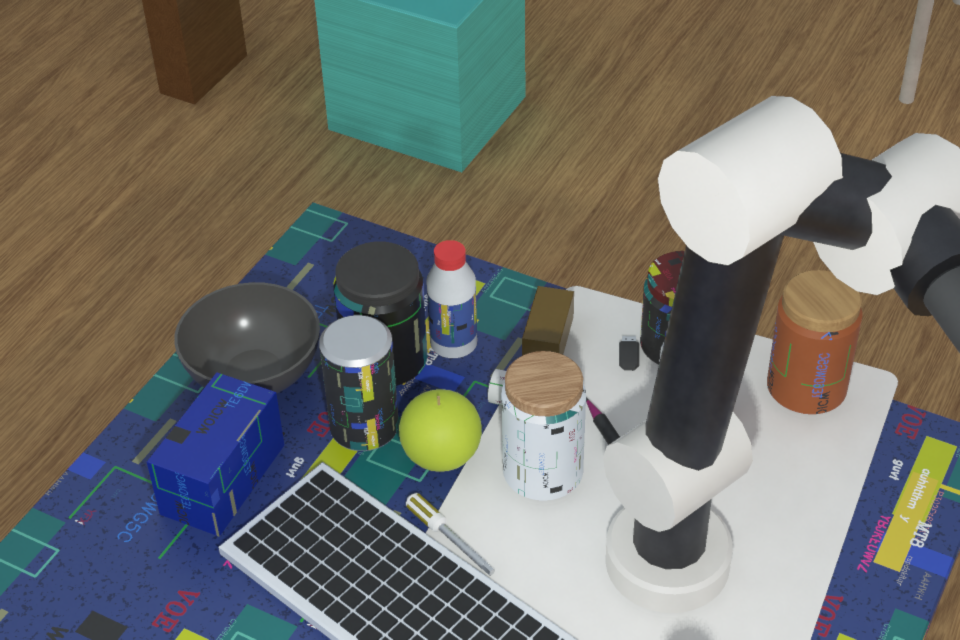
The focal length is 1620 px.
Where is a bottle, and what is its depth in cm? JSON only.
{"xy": [451, 302], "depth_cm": 156.9}
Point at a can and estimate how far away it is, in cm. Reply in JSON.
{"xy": [359, 382], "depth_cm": 146.6}
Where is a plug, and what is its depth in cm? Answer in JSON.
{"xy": [629, 353], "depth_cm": 160.6}
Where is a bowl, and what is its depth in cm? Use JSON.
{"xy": [249, 335], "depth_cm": 163.7}
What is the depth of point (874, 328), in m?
2.712
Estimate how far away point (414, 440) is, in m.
1.475
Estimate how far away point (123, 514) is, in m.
1.487
